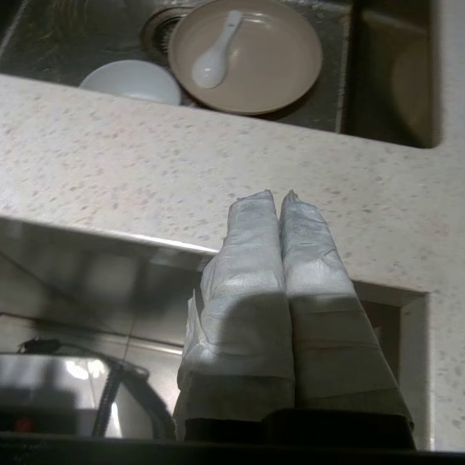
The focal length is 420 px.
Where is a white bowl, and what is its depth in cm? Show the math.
Pixel: (128, 78)
Opposite edges: (93, 71), (178, 87)
Size in pixels = √((178 - 93)² + (87 - 71)²) = 86 px
Actual size ≈ 11.0 cm
Depth = focal length × actual size / size in pixels = 420 × 11.0 / 86 = 53.7 cm
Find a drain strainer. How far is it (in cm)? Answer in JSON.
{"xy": [159, 26], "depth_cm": 61.4}
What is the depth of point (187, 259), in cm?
27.1
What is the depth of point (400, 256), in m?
0.263
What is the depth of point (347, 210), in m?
0.272
